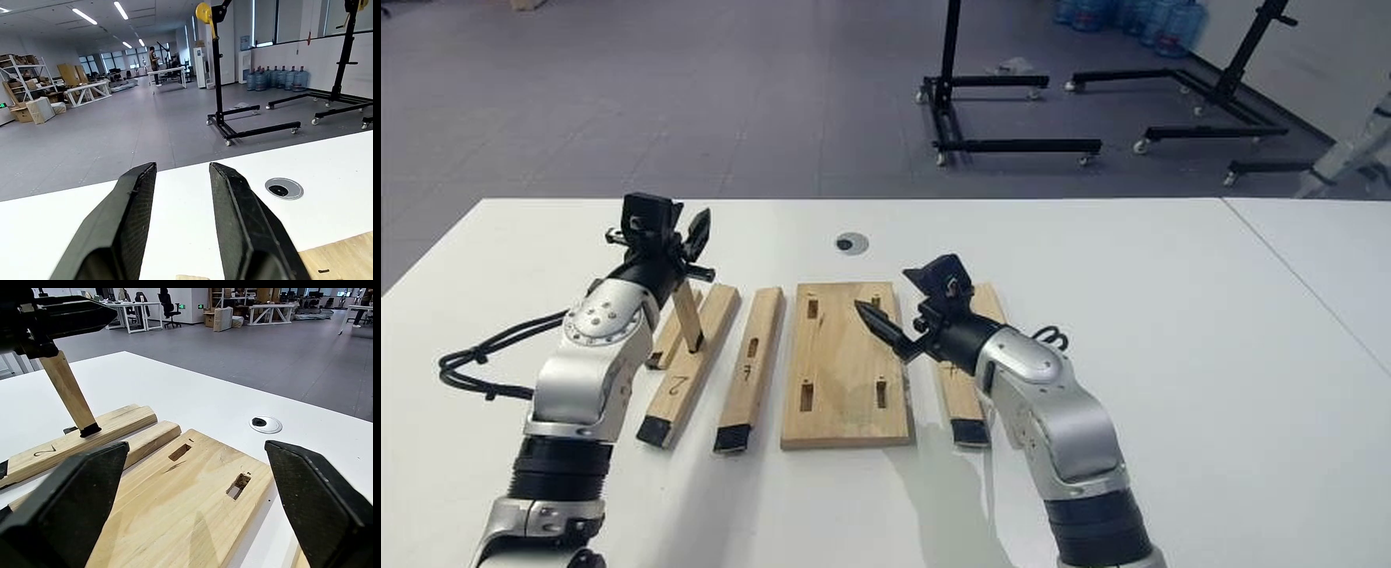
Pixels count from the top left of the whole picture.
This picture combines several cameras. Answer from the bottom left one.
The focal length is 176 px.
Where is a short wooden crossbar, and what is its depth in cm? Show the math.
Location: (70, 393)
Edges: (52, 357), (90, 433)
Span in the image = sqrt((90 - 52)**2 + (433 - 357)**2) = 85 px
Physical span ~ 11.3 cm
Depth = focal length * physical span / span in the image = 176 * 11.3 / 85 = 23.4 cm
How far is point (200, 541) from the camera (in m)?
0.149
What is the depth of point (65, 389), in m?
0.229
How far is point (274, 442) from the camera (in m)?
0.089
